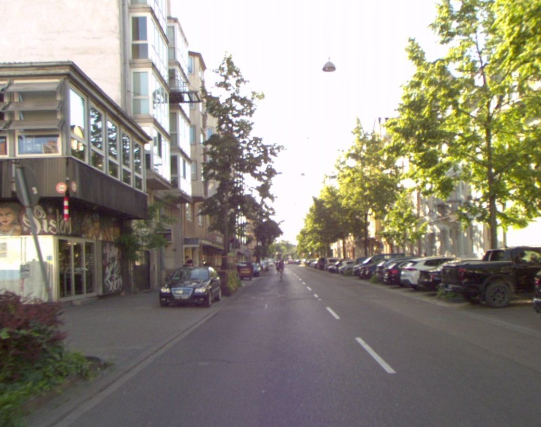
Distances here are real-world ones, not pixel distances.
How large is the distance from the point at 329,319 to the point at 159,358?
574 cm

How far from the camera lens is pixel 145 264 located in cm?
2576

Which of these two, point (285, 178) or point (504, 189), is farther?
point (285, 178)

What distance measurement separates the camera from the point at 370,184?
149 ft

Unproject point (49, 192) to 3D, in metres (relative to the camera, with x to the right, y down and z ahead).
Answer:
(-6.41, -0.54, 14.05)

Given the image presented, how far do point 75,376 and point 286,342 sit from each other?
446 cm

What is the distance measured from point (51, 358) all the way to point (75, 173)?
387 inches

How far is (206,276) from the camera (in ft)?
59.6

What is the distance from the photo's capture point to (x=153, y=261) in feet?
88.1

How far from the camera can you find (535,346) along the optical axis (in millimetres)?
8679

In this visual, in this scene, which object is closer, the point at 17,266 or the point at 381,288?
the point at 17,266

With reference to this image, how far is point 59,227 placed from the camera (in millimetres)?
15796

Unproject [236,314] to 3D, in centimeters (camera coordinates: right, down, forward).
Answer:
(-109, 327, 1492)

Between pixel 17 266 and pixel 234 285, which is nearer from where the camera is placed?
pixel 17 266

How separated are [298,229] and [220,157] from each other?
5028 centimetres

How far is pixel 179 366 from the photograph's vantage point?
7565 mm

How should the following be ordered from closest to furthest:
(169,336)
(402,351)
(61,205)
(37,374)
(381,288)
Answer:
1. (37,374)
2. (402,351)
3. (169,336)
4. (61,205)
5. (381,288)

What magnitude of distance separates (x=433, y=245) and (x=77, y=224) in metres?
30.6

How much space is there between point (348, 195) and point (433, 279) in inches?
956

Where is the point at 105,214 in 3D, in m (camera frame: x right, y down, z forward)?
(-6.54, 0.10, 19.02)

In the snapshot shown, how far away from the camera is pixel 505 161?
56.6 ft

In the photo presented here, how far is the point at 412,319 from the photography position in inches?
506

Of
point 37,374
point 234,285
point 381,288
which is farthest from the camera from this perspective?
point 381,288
